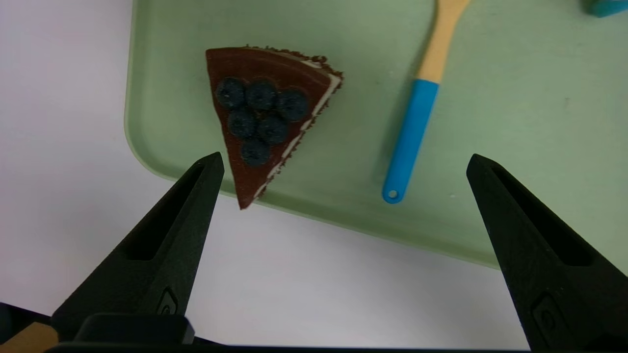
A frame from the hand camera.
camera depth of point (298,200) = 9.0in
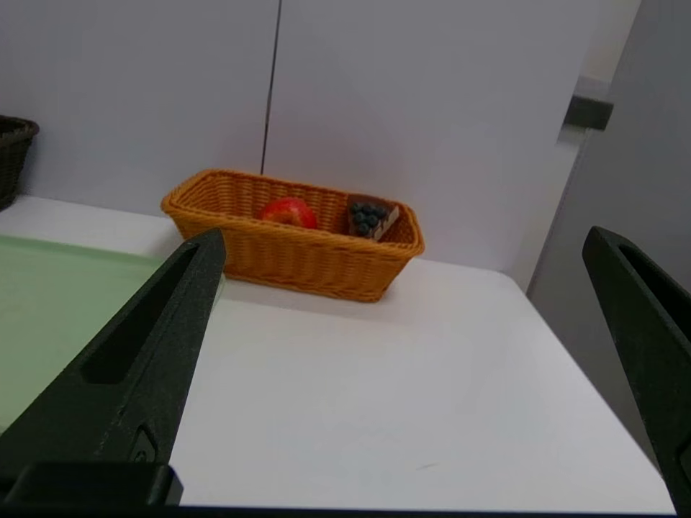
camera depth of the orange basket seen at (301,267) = 20.9in
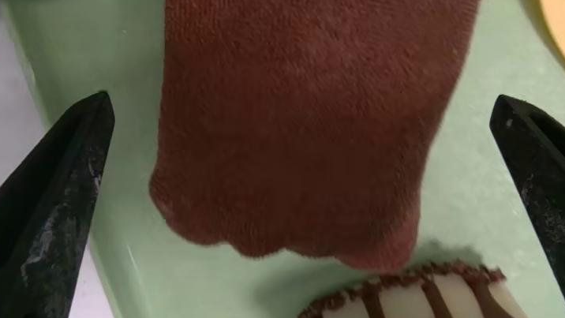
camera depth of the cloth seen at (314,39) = 4.7in
